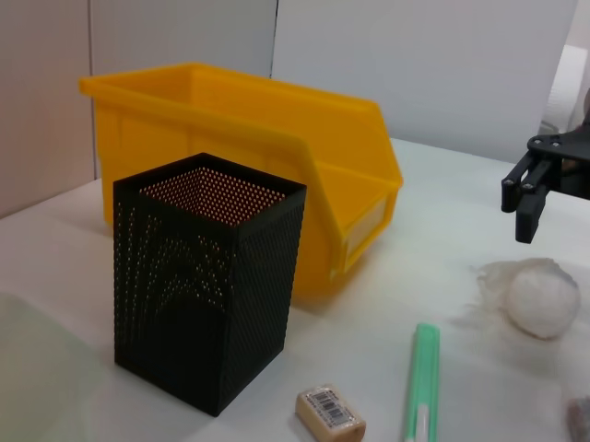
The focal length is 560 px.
Between the pen holder at (208, 286) and the surface at (261, 131), the distance is 5.0 inches.
Between the surface at (567, 143) and the surface at (327, 282), the distance is 6.7 inches.
Between the surface at (86, 14) and the surface at (570, 76), the distance is 97.9 inches.
Between the surface at (335, 292) and the surface at (168, 132), the distance is 6.5 inches.
The pen holder at (208, 286) is at a depth of 10.3 inches.
Between the surface at (86, 14) and the surface at (261, 131), the greater distance from the camera belongs to the surface at (86, 14).
